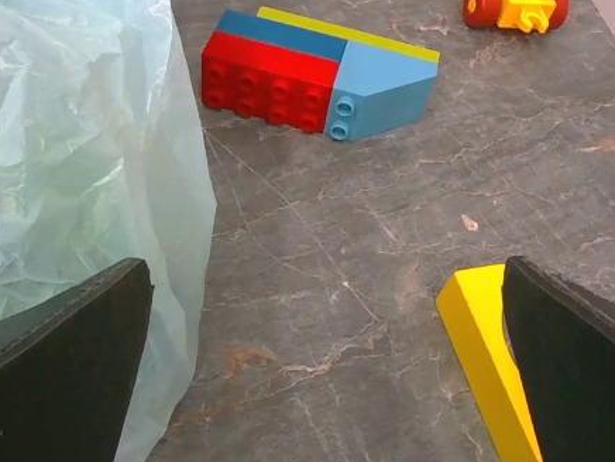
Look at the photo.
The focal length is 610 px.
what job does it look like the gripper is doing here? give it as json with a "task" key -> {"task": "picking up toy building blocks"}
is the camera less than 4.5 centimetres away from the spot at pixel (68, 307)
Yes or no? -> No.
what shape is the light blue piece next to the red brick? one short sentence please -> it's a block with a slanted side and a couple of round studs at one end.
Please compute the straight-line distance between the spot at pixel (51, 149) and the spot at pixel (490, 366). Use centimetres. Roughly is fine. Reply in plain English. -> Approximately 16 centimetres.
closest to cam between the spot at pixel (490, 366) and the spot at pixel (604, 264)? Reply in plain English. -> The spot at pixel (490, 366) is the nearer one.
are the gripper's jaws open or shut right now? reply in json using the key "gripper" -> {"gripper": "open"}
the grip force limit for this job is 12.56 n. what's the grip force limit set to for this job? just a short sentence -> the grip force limit is 12.56 n.
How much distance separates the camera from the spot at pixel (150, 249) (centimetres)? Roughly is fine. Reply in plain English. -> About 16 centimetres.
